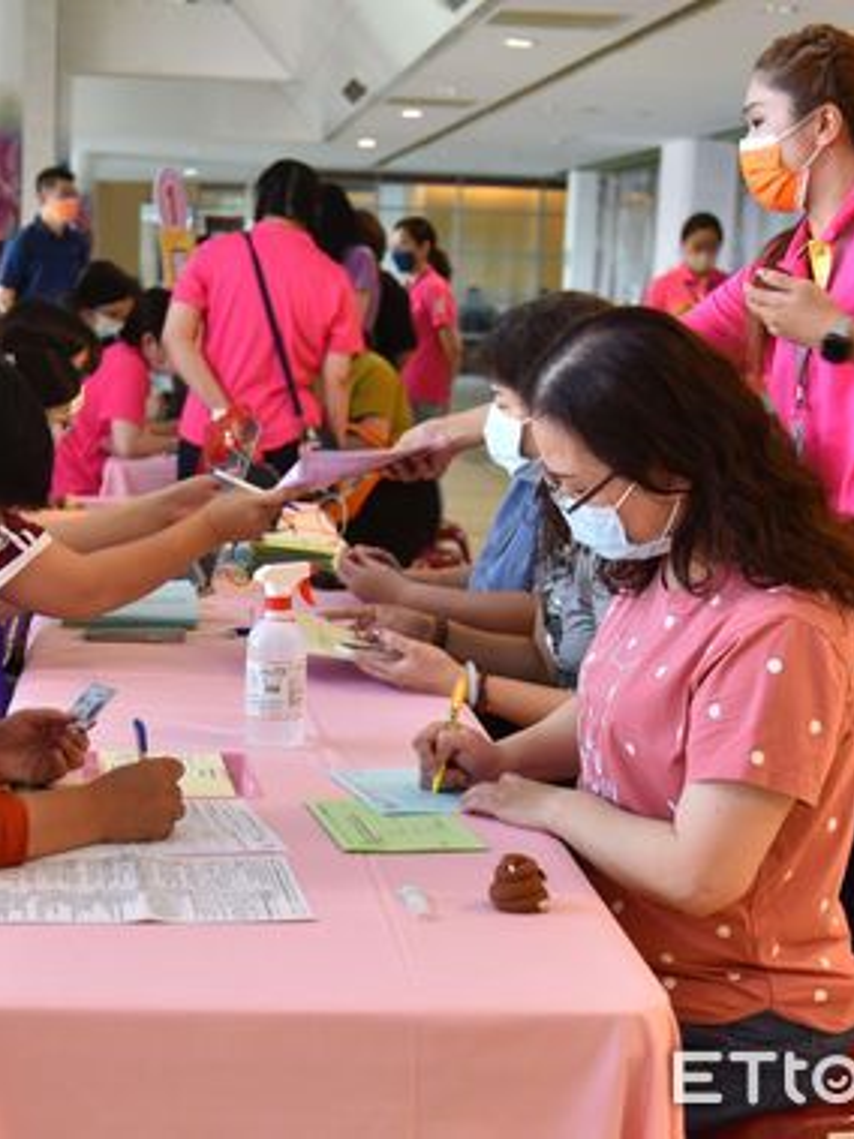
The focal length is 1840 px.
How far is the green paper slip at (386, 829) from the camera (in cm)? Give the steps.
Endpoints: (308, 805), (486, 848)
Actual size ≈ 18.8 cm
Apparent size = √((486 − 308)² + (848 − 805)²) = 183 px
Depth = focal length × actual size ÷ apparent size = 1840 × 18.8 ÷ 183 = 189.0 cm
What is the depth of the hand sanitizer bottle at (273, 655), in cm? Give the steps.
Endpoints: (276, 566), (275, 745)
Actual size ≈ 22.3 cm
Apparent size = √((276 − 275)² + (745 − 566)²) = 179 px
Depth = focal length × actual size ÷ apparent size = 1840 × 22.3 ÷ 179 = 229.2 cm
